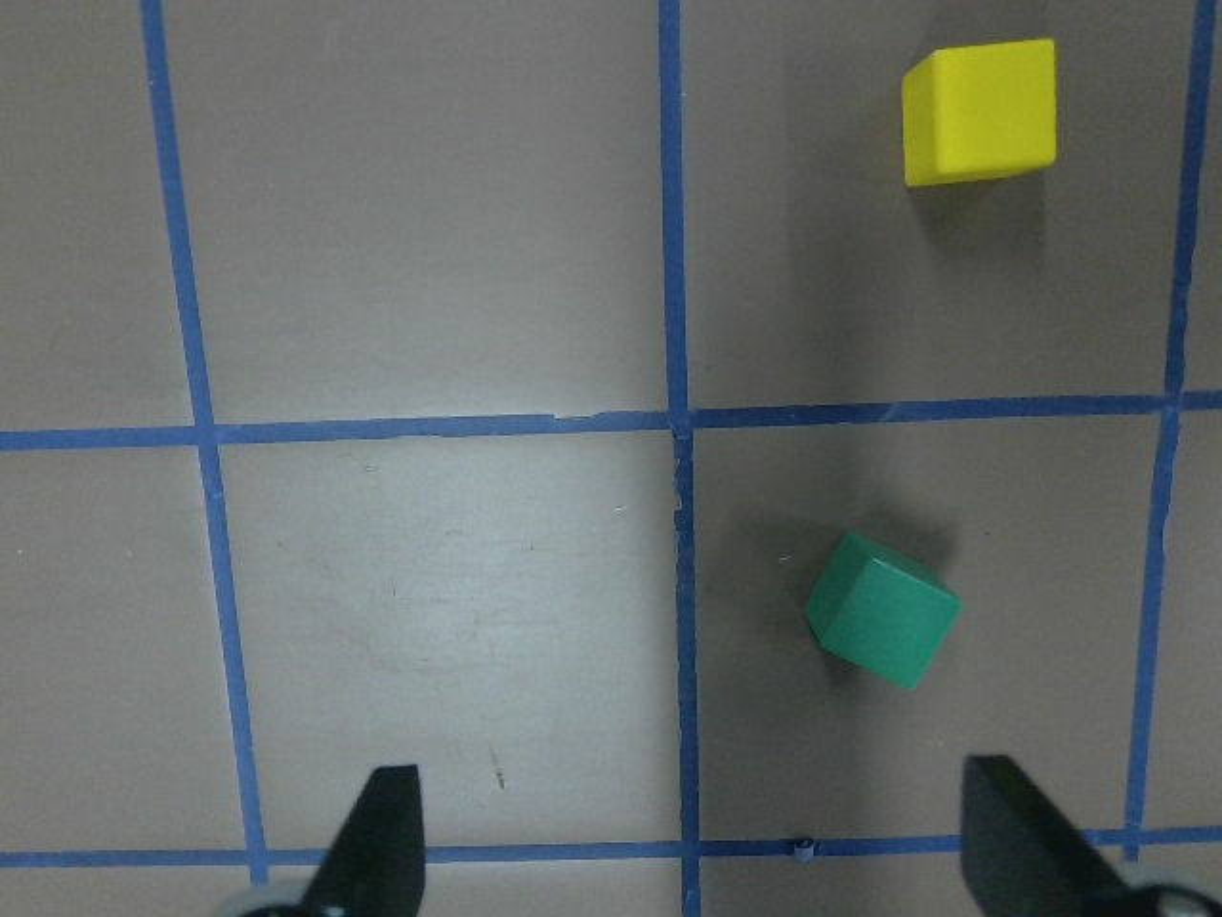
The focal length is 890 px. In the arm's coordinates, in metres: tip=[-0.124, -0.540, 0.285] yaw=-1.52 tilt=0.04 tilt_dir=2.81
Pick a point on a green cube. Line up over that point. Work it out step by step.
Green cube: pixel (881, 610)
Going straight down, the gripper lands at: (652, 491)
Offset right in the image: about 0.103 m
Offset up in the image: about -0.048 m
Image right, in the arm's axes = (cos(yaw), sin(yaw)) = (cos(-1.52), sin(-1.52)) = (0.051, -0.999)
Image up, in the arm's axes = (-sin(yaw), cos(yaw)) = (0.999, 0.051)
Move = offset right * image right + offset up * image up = 0.103 * (0.051, -0.999) + (-0.048) * (0.999, 0.051) = (-0.043, -0.105) m
New position = tip + move = (-0.124, -0.540) + (-0.043, -0.105) = (-0.167, -0.645) m
Distance to move = sqrt((-0.043)^2 + (-0.105)^2) = 0.113 m
Lined up to begin with (within 0.02 m)? 0.113 >= 0.02, so no
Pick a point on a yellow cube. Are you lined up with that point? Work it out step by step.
Yellow cube: pixel (978, 100)
Going straight down, the gripper lands at: (652, 491)
Offset right in the image: about 0.136 m
Offset up in the image: about 0.172 m
Image right, in the arm's axes = (cos(yaw), sin(yaw)) = (cos(-1.52), sin(-1.52)) = (0.051, -0.999)
Image up, in the arm's axes = (-sin(yaw), cos(yaw)) = (0.999, 0.051)
Move = offset right * image right + offset up * image up = 0.136 * (0.051, -0.999) + 0.172 * (0.999, 0.051) = (0.179, -0.127) m
New position = tip + move = (-0.124, -0.540) + (0.179, -0.127) = (0.055, -0.667) m
Distance to move = sqrt(0.179^2 + (-0.127)^2) = 0.219 m
Lined up (within 0.02 m)? 0.219 >= 0.02, so no
